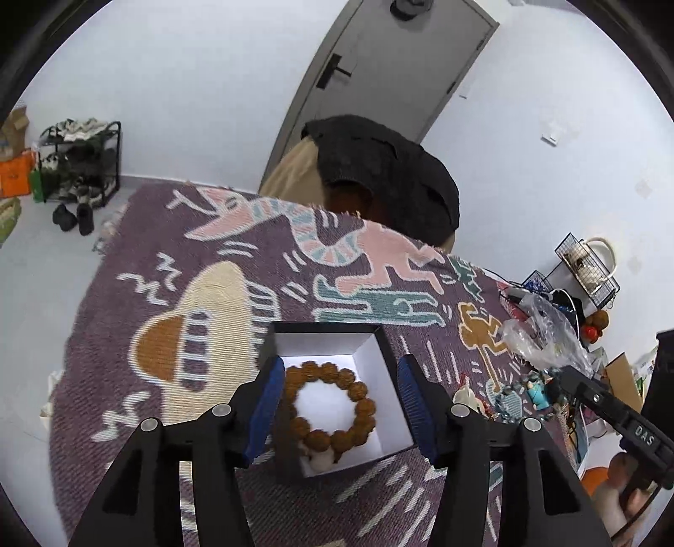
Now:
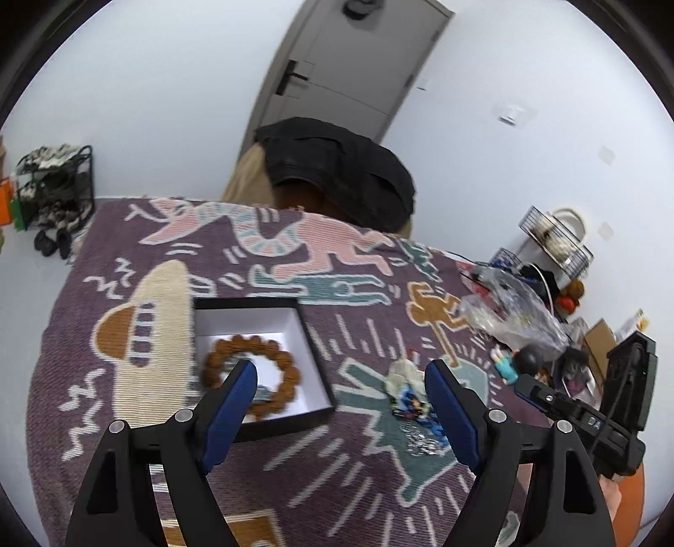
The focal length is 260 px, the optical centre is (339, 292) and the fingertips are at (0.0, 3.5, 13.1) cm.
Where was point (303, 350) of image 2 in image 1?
[382, 381]
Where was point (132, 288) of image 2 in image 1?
[179, 292]
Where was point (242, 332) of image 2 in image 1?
[316, 358]
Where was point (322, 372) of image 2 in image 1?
[403, 406]
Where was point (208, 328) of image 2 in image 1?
[278, 351]
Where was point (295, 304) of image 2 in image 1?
[375, 329]
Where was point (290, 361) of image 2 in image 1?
[365, 393]
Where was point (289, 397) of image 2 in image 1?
[364, 430]
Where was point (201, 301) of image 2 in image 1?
[279, 324]
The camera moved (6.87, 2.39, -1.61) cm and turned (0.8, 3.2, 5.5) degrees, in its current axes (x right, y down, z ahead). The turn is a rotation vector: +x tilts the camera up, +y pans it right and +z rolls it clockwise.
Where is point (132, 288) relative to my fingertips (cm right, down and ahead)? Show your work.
Match in image 1: (179, 292)
Lens distortion: too large to triangulate
Depth ≈ 23.1 cm
Right of the camera ≈ -24.0 cm
Down from the camera ≈ -0.5 cm
From the fingertips = (right, down, depth) - fingertips = (-24.0, -0.5, 23.1) - (0.0, 3.5, 13.1) = (-24.0, -4.0, 10.0) cm
Would closing now pinch that exact spot? no
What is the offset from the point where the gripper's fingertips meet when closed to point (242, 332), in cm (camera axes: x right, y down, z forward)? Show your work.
Match in image 1: (316, 358)
Lens distortion: too large to triangulate
Depth ≈ 25.6 cm
Right of the camera ≈ -10.1 cm
Down from the camera ≈ 4.1 cm
From the fingertips = (right, down, depth) - fingertips = (-10.1, 4.1, 25.6) - (0.0, 3.5, 13.1) = (-10.1, 0.6, 12.5) cm
Would closing now pinch that exact spot? no
